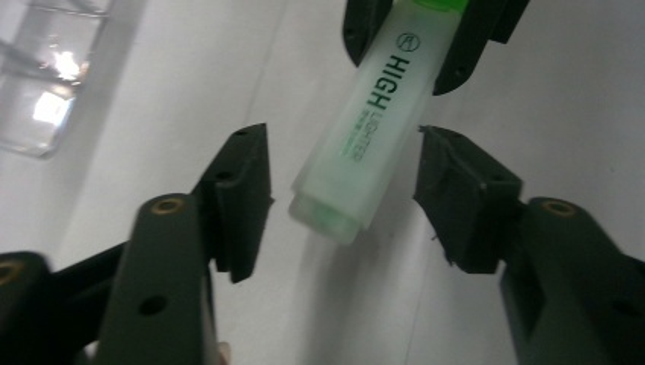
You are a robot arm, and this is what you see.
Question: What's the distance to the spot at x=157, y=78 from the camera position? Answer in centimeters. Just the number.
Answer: 17

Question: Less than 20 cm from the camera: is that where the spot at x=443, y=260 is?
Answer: yep

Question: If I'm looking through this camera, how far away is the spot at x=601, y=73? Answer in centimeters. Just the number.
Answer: 13

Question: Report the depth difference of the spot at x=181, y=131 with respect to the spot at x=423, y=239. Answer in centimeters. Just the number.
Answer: 3

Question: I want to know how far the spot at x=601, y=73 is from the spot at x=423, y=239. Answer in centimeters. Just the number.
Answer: 10

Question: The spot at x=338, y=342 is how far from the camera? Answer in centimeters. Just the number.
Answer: 13

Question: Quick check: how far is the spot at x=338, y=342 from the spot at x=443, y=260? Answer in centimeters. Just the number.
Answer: 5

